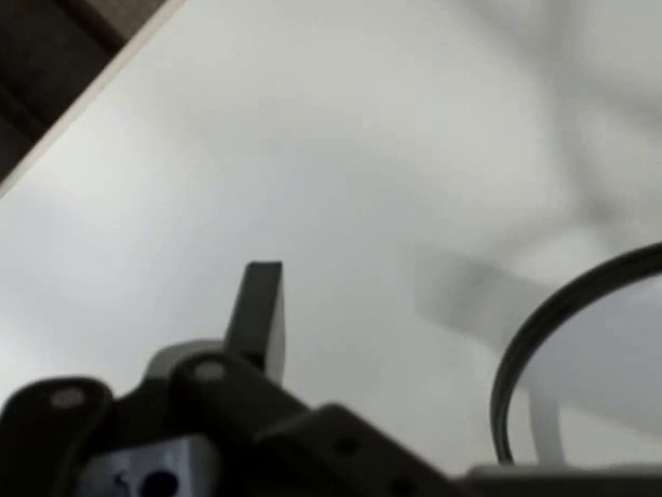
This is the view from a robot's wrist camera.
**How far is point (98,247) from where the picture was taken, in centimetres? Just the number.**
21.6

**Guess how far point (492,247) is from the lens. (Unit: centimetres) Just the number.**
18.2

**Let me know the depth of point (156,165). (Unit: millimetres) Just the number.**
192

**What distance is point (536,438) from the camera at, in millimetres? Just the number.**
222

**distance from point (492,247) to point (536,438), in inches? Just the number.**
2.7

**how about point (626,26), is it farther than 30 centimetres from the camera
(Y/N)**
N

